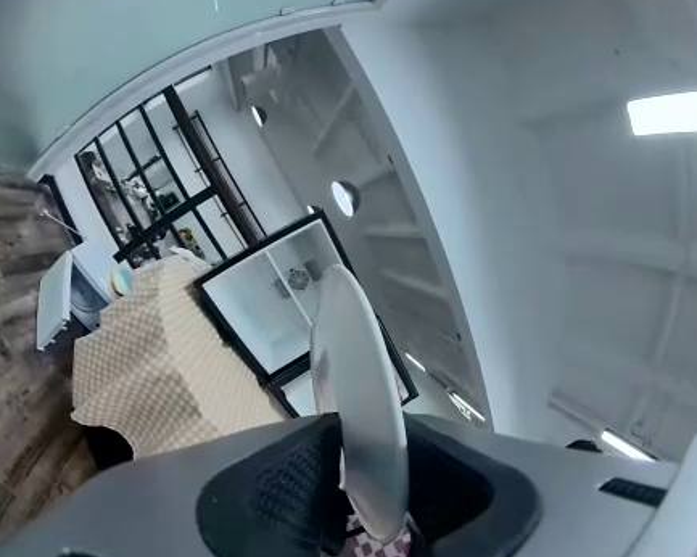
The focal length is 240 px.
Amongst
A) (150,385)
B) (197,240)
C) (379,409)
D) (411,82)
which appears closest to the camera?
(379,409)

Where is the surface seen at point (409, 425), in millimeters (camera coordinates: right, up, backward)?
(25, -61, -88)

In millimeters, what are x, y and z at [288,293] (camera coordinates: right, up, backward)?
(-245, -62, -981)

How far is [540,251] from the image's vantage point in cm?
228.0

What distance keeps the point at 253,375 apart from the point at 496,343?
248.2 cm

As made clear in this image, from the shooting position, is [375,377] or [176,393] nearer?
[375,377]

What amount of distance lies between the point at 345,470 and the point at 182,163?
652.1 centimetres

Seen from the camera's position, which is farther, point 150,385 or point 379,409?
point 150,385

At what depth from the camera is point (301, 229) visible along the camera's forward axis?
0.75 metres

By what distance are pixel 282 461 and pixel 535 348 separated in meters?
3.66

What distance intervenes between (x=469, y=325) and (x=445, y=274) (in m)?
0.56

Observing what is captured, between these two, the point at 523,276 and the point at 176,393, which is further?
the point at 523,276

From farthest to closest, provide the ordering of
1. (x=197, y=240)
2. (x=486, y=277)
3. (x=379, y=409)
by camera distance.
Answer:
(x=197, y=240)
(x=486, y=277)
(x=379, y=409)

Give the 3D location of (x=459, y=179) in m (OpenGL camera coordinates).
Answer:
(0.901, 0.822, -1.808)

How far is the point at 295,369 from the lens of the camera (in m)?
0.79

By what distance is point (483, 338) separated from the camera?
220.3 centimetres

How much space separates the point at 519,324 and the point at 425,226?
1717mm

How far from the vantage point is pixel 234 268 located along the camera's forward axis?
27.78 inches

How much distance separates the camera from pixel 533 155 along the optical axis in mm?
1860

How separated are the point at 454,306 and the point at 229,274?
2.01 metres

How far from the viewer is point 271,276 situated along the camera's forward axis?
3.099 feet

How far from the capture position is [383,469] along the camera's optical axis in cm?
8.4

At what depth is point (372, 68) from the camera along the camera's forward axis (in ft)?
4.66
